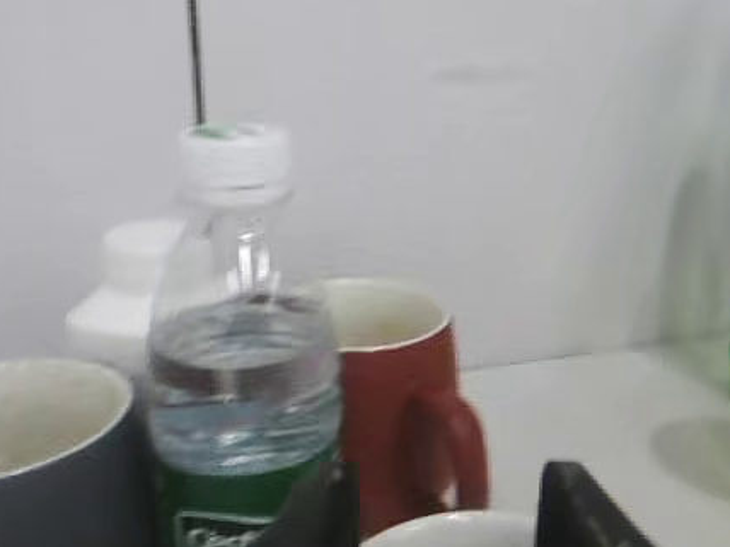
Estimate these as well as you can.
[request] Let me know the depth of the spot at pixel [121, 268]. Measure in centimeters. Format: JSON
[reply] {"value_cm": 32.2}
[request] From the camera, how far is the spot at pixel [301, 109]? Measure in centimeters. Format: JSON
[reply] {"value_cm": 41.7}
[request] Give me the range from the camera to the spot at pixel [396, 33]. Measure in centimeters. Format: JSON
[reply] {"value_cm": 41.4}
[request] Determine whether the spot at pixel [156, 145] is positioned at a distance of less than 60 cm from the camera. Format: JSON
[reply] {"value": true}
